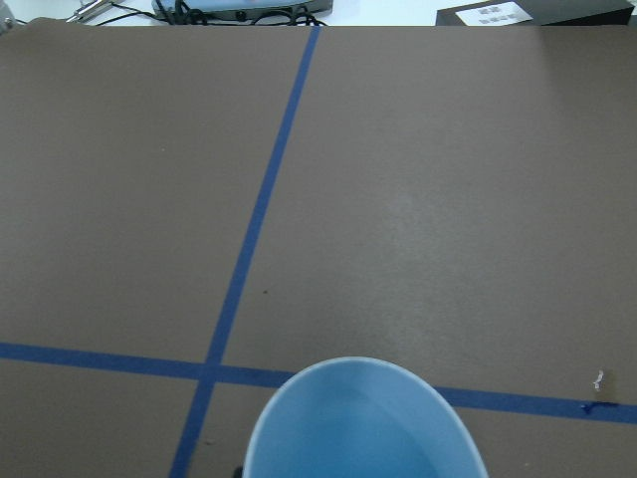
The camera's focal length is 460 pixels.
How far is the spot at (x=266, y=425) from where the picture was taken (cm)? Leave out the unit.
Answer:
15.4
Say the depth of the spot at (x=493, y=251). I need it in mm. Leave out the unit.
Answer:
307
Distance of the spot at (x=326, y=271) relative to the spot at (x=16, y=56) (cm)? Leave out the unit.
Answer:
46.2
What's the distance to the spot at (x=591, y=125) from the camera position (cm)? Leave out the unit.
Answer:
37.5
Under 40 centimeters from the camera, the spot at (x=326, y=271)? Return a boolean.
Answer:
true
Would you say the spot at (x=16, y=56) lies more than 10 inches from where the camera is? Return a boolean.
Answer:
true
